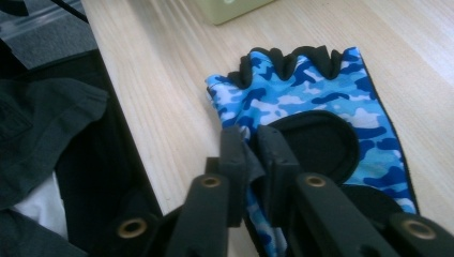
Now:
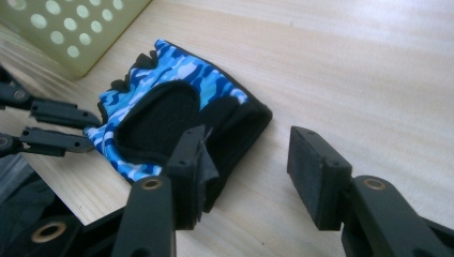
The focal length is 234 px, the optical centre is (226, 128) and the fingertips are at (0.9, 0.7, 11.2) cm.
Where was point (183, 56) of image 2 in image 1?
[369, 95]
